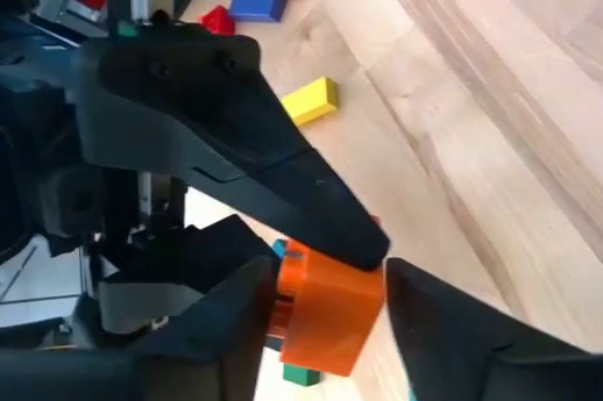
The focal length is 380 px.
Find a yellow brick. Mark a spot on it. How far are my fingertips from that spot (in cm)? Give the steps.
Where the fingertips would meet: pixel (331, 278), depth ≈ 11.0 cm
Yellow brick: pixel (310, 102), depth ≈ 30.1 cm
Forward = object depth - fingertip depth = 30.1 - 11.0 = 19.1 cm
Right of the fingertips ≈ 0.1 cm
Down from the fingertips ≈ -10.7 cm
Distance = √(forward² + right² + down²) = √(19.1² + 0.1² + (-10.7)²) = 21.9 cm
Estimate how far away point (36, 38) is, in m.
0.143
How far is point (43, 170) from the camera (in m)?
0.115
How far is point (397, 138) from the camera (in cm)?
25.8
